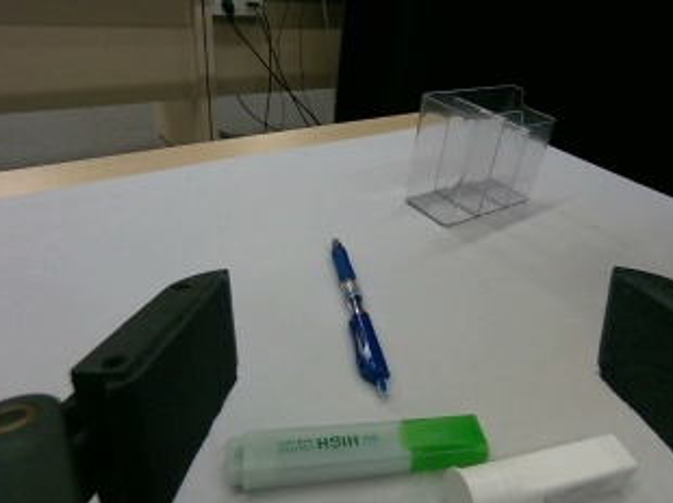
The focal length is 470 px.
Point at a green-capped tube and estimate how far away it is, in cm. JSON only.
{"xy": [313, 454], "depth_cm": 20.8}
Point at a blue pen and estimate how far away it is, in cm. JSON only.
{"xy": [370, 360], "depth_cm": 26.8}
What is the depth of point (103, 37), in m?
1.407
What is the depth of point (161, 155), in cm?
51.2
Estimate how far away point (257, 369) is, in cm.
26.0
